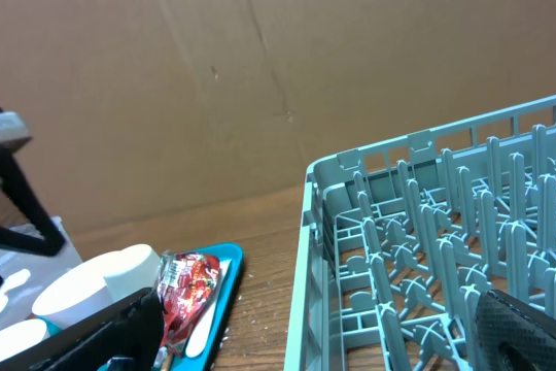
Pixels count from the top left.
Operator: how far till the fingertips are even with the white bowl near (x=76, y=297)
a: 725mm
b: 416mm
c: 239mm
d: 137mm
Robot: c
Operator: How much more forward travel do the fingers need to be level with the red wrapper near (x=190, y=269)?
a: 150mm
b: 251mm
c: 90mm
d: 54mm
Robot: b
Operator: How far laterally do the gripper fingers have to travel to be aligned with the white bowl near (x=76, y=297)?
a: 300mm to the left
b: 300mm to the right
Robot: a
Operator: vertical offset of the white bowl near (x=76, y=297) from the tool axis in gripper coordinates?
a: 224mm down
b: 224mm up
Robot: a
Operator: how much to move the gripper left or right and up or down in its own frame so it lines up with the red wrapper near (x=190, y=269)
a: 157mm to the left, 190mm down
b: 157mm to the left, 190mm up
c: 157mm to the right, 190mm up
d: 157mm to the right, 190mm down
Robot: a
